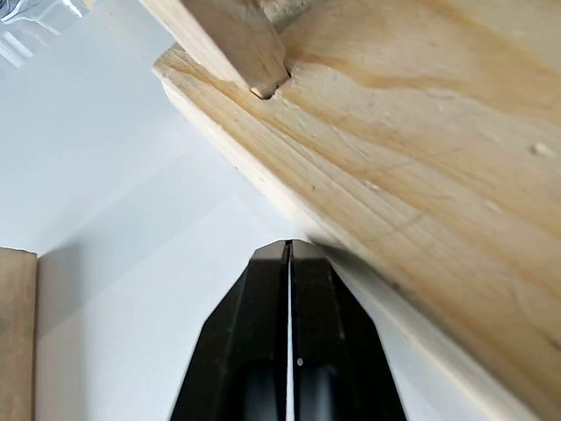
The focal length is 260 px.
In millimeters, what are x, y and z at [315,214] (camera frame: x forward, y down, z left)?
(81, -4, -9)

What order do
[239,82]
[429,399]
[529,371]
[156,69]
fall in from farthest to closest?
[156,69]
[239,82]
[429,399]
[529,371]

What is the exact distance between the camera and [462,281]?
6.2cm

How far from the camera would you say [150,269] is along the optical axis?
0.400ft

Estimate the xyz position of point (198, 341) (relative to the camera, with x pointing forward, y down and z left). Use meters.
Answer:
(0.061, 0.026, 0.020)

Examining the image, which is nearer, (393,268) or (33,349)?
(393,268)

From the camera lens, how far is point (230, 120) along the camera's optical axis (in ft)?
0.350

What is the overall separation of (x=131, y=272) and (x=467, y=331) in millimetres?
130

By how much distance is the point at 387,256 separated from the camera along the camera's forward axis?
69 mm

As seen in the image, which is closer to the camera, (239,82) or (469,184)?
(469,184)

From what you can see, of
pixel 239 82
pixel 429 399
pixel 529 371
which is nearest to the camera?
pixel 529 371

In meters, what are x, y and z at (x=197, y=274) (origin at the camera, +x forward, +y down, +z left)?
(0.113, 0.019, 0.038)

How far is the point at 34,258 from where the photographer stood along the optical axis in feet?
0.473

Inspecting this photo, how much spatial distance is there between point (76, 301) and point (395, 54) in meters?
0.169

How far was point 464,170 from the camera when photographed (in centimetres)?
7.1

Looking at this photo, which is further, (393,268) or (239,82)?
(239,82)

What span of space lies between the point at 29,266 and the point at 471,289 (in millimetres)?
196

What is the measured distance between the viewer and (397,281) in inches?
2.62

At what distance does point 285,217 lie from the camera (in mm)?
110

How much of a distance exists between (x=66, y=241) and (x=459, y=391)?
18.8 cm

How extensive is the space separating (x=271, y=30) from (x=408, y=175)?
0.219ft

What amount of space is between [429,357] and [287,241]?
0.179 ft

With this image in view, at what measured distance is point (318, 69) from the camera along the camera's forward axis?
0.320ft
